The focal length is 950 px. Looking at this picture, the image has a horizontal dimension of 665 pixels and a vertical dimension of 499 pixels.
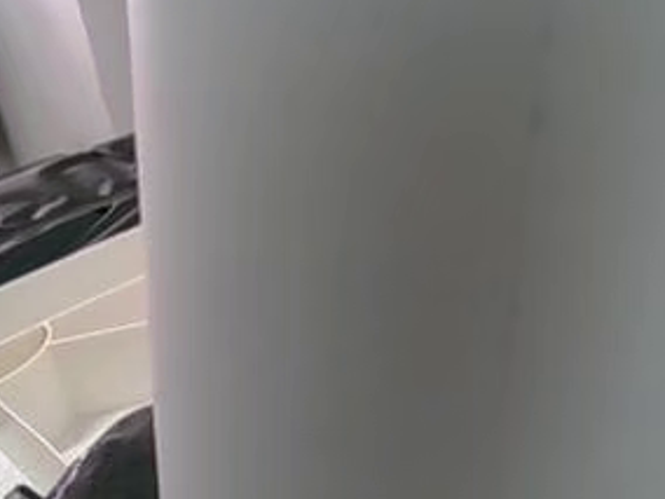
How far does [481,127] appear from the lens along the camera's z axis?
5.4 centimetres

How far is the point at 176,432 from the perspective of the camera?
5.6cm

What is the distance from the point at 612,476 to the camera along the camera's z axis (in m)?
0.05

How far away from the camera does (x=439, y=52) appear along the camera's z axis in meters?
0.05

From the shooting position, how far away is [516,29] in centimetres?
5.3

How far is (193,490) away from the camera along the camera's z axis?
5.5 centimetres

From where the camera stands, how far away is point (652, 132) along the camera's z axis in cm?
5.5

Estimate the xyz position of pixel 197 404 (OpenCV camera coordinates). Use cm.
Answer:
(-0.8, 0.9, 5.4)

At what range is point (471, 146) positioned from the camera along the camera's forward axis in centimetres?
5.4

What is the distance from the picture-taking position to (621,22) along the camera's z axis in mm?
53
